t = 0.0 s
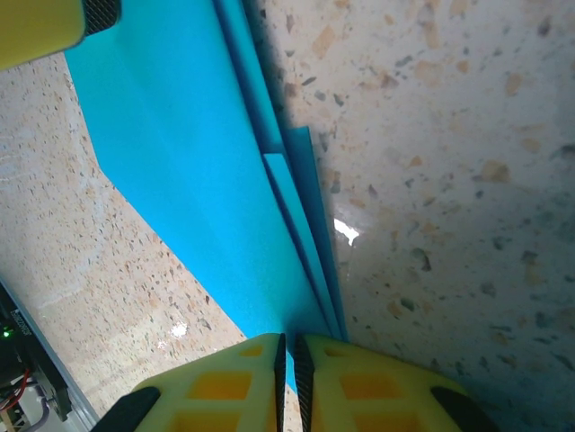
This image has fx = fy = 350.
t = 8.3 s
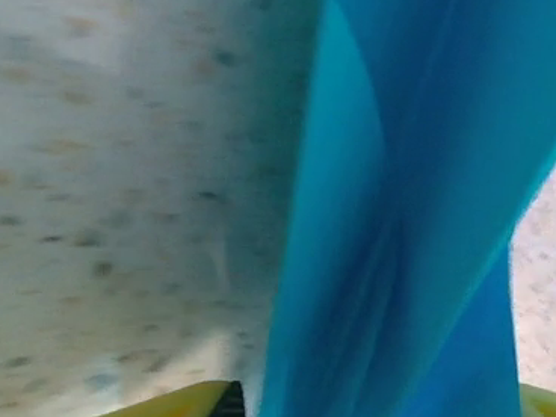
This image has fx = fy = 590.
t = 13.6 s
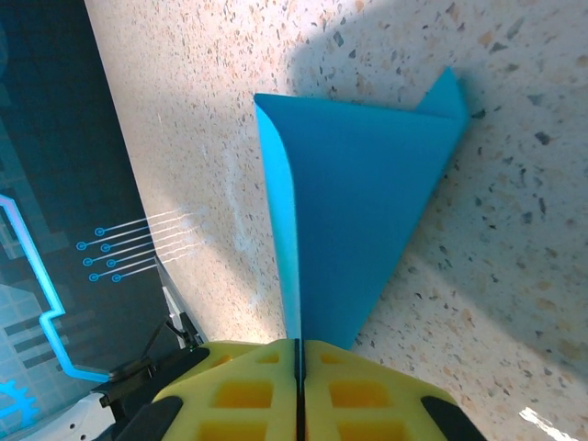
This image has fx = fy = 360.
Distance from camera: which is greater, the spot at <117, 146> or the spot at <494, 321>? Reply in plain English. I think the spot at <117, 146>.
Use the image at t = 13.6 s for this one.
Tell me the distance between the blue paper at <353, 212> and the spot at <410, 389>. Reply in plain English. Somewhere around 4.3 cm.
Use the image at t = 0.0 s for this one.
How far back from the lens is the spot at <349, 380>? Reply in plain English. 6.8 cm from the camera.
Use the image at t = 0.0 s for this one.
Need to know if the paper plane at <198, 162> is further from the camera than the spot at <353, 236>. Yes
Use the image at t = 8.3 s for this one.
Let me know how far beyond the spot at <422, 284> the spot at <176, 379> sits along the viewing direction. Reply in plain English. By about 2.4 cm.
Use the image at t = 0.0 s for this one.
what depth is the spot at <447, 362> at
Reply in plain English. About 6.7 cm.
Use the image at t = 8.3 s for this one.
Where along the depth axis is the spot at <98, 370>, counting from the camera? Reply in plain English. 9.8 cm.
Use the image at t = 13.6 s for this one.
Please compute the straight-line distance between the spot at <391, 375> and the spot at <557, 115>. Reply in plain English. I get 5.7 cm.
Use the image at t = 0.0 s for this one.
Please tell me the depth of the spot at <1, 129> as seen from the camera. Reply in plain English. About 21.7 cm from the camera.
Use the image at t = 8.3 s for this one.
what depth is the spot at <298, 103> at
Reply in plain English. I'd say 9.9 cm.
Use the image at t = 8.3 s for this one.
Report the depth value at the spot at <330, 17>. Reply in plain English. Depth: 8.5 cm.
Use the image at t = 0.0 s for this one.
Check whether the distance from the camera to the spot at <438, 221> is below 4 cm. No
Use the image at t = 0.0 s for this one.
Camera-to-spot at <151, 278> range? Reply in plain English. It's about 14.2 cm away.
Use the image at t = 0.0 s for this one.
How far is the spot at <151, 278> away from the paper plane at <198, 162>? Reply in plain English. They're about 7.0 cm apart.
